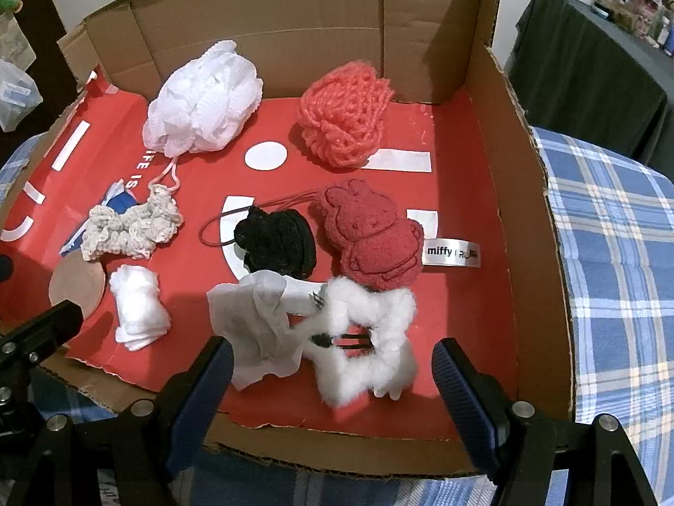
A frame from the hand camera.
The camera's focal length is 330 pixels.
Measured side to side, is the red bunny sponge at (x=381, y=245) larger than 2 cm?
Yes.

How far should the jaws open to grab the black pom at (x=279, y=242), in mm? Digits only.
42

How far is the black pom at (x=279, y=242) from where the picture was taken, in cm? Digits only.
16.0

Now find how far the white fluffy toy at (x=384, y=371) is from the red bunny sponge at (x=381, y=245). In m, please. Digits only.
0.058

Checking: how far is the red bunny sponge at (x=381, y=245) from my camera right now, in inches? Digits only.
6.0

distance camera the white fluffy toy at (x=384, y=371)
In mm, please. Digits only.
134

